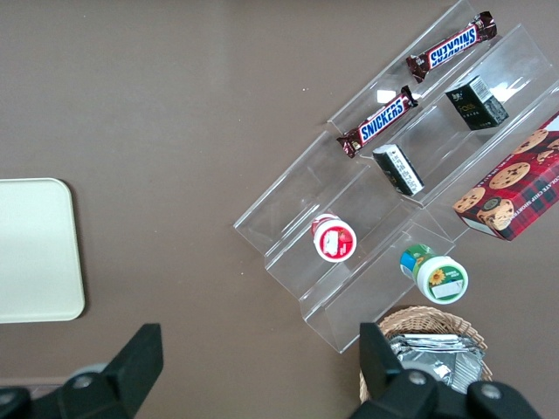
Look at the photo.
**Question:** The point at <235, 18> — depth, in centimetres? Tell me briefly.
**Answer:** The point at <235, 18> has a depth from the camera of 57 cm.

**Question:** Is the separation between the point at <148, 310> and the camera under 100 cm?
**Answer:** Yep.

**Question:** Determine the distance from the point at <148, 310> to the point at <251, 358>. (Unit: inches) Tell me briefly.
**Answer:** The distance separating the point at <148, 310> and the point at <251, 358> is roughly 8 in.

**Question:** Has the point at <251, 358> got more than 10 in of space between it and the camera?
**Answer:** Yep.

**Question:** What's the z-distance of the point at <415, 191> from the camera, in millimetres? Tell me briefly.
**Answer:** The range from the camera to the point at <415, 191> is 439 mm.

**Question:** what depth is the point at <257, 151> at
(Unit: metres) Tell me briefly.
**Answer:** Measured from the camera, the point at <257, 151> is 0.60 m away.

